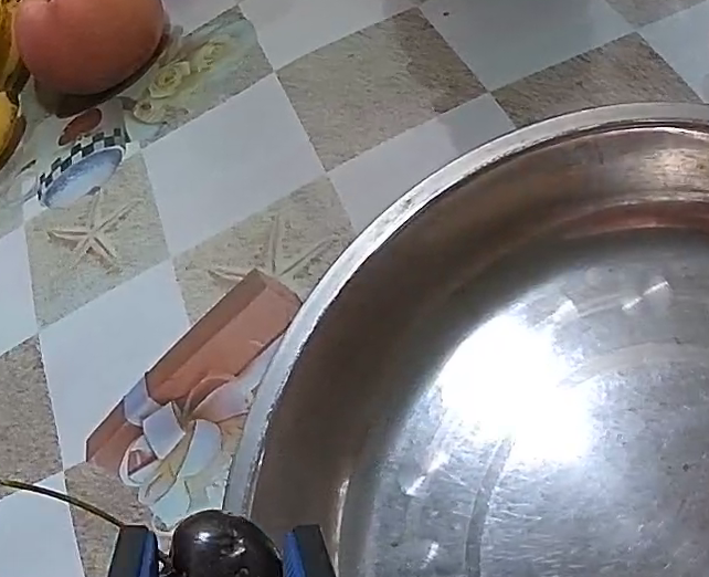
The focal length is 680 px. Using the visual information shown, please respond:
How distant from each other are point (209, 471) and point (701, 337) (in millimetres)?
161

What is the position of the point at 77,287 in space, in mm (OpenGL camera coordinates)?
(-113, 2, -262)

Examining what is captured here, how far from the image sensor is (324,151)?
0.250 meters

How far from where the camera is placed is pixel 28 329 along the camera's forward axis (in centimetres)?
26.1

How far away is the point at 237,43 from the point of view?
0.293 metres

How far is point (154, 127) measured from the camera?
28.6 centimetres

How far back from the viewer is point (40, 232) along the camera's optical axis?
0.927ft

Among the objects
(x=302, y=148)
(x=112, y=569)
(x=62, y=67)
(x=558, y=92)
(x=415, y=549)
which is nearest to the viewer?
(x=112, y=569)

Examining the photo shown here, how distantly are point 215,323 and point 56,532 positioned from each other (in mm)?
98

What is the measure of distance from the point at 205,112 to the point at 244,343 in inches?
4.37

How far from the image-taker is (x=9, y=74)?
323 mm

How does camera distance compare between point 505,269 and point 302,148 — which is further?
point 302,148

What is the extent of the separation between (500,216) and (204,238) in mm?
114

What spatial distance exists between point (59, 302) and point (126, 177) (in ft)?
0.202

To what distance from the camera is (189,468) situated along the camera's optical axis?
21.4cm

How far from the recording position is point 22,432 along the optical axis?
242 millimetres

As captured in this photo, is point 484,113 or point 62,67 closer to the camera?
point 484,113

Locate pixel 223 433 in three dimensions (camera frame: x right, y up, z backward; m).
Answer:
(-0.043, -0.048, -0.216)

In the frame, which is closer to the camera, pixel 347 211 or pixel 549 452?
pixel 549 452

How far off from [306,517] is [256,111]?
0.165 metres

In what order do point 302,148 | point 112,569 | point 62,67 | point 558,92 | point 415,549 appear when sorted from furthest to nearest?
point 62,67
point 302,148
point 558,92
point 415,549
point 112,569

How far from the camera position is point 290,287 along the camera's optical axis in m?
0.232

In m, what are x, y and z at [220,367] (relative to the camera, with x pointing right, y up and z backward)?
(-0.046, -0.027, -0.226)
